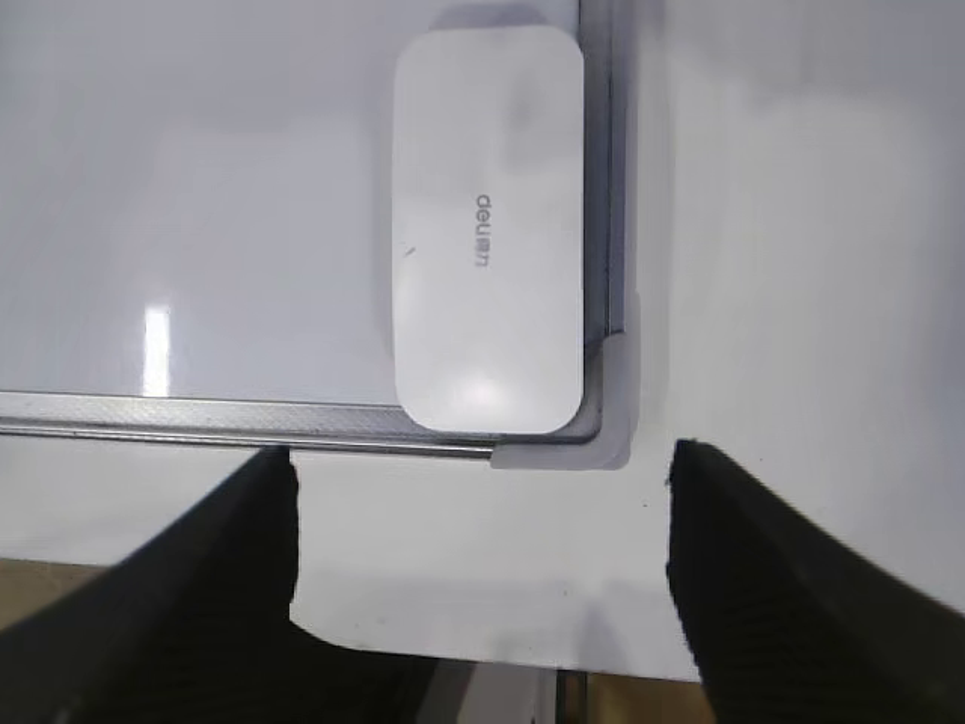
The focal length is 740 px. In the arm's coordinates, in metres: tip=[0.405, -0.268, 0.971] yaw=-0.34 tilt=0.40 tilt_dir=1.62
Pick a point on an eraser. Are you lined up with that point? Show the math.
Eraser: pixel (489, 227)
Spot straight below the gripper: (528, 392)
Offset right in the image ≈ -0.013 m
Offset up in the image ≈ 0.053 m
Image right, in the arm's axes = (cos(yaw), sin(yaw)) = (cos(-0.34), sin(-0.34)) = (0.943, -0.333)
Image up, in the arm's axes = (-sin(yaw), cos(yaw)) = (0.333, 0.943)
Move = offset right × image right + offset up × image up = -0.013 × (0.943, -0.333) + 0.053 × (0.333, 0.943) = (0.005, 0.054) m
Goal = tip + move = (0.405, -0.268) + (0.005, 0.054) = (0.410, -0.214) m
Length of the move = √(0.005² + 0.054²) = 0.054 m
Lined up (within 0.02 m)? 0.054 ≥ 0.02, so no
